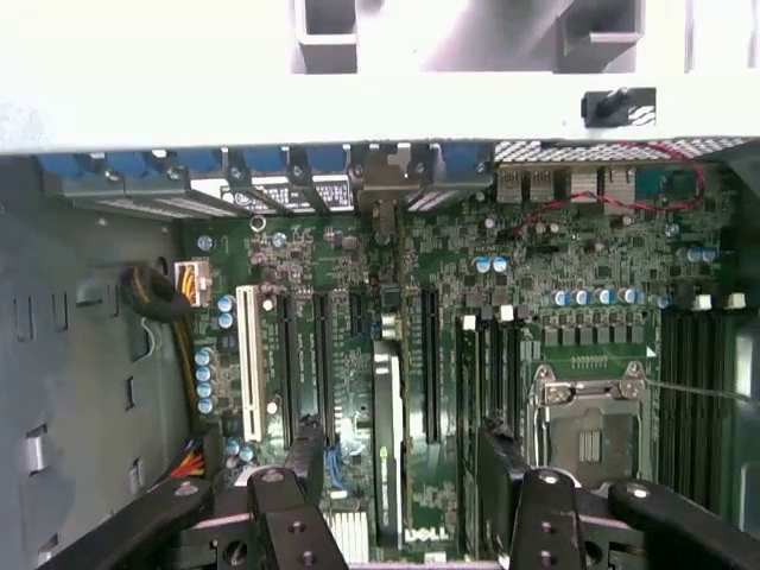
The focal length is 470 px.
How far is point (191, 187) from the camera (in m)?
0.16
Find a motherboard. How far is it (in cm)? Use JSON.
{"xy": [397, 325], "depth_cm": 20.1}
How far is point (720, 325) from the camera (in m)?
0.28
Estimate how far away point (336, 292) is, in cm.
26.8
